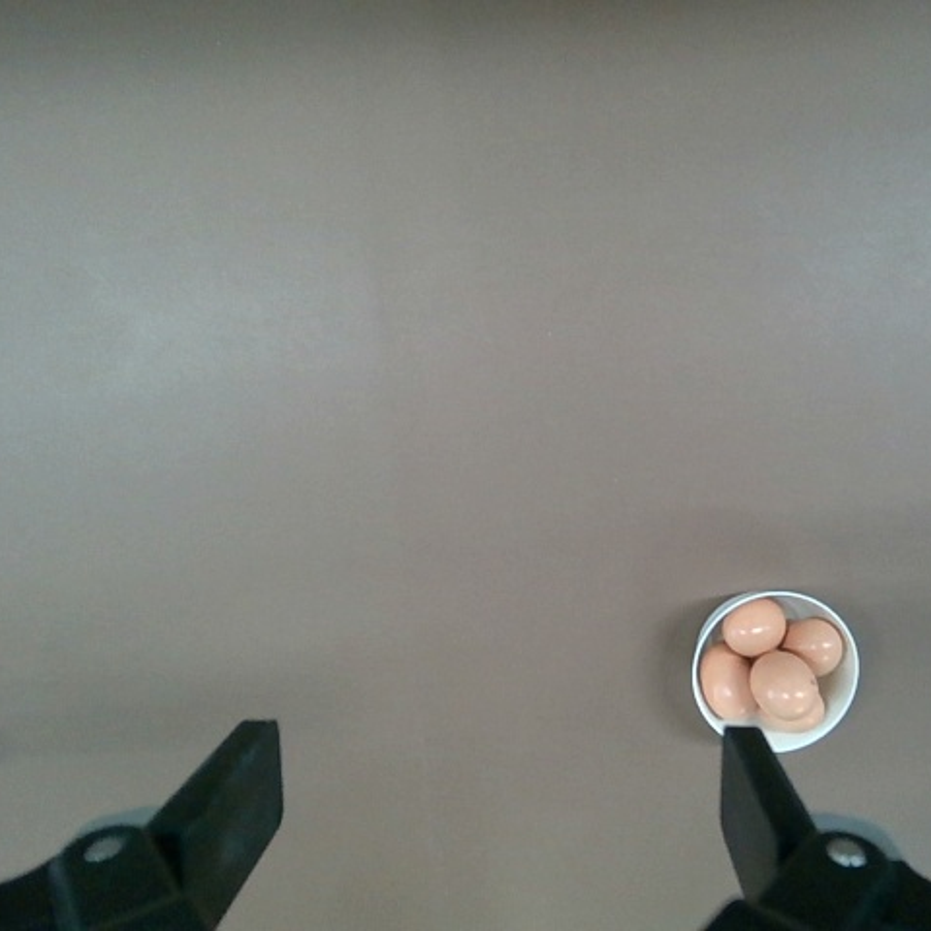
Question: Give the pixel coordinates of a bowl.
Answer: [776, 670]

